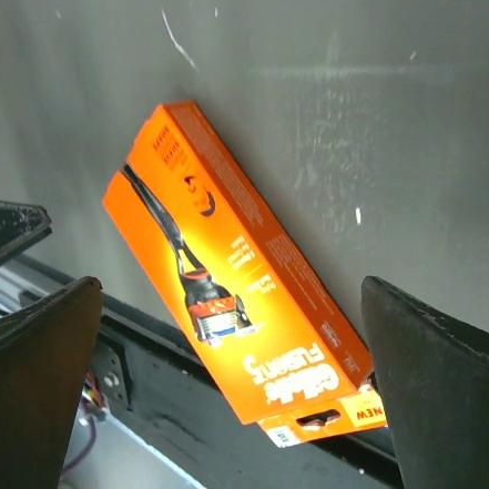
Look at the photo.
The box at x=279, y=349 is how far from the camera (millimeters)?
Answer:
232 mm
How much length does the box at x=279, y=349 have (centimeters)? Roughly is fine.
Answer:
18 cm
